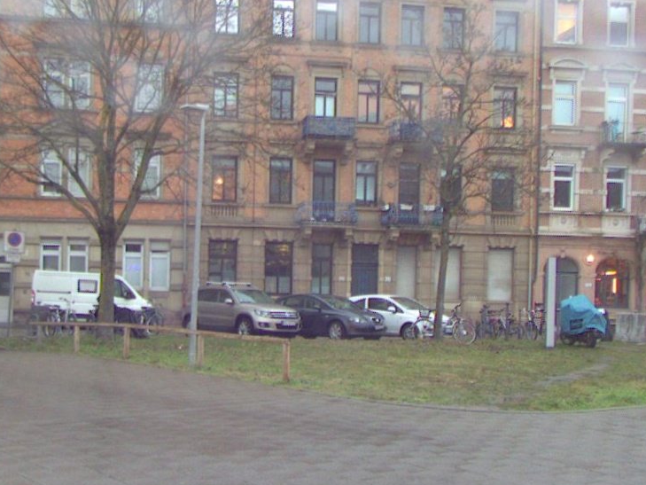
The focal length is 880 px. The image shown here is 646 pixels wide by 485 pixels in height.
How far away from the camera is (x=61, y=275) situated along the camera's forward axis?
32.4 metres

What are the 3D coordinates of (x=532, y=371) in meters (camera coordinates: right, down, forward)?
(3.95, 2.41, 17.57)

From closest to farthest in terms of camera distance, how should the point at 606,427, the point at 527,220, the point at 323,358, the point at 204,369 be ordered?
1. the point at 606,427
2. the point at 204,369
3. the point at 323,358
4. the point at 527,220

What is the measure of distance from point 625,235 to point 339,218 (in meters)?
13.8

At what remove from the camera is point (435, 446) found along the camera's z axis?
8754 mm

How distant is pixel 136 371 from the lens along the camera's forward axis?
47.2 feet

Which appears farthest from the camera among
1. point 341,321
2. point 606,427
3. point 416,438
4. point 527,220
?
point 527,220

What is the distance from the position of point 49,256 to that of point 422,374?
977 inches

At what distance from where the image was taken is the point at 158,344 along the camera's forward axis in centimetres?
2145

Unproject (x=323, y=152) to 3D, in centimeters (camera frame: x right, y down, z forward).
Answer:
(-8, -379, 3948)

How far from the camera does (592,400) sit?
42.9ft

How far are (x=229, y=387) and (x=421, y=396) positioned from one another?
2688mm

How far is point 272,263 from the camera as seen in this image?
43.7 metres

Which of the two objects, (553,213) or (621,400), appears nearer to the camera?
(621,400)

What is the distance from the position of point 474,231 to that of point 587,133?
271 inches

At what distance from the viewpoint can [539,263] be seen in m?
41.9

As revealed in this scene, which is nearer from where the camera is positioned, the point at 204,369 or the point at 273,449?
the point at 273,449

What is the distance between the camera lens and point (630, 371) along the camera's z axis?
1858 cm

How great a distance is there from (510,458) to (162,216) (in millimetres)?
30435

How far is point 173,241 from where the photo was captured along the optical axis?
3758 centimetres

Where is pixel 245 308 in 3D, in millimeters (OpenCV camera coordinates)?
(-2245, 1833, 25118)

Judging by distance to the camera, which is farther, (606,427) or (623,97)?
(623,97)

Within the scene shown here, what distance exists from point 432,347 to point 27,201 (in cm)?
2045
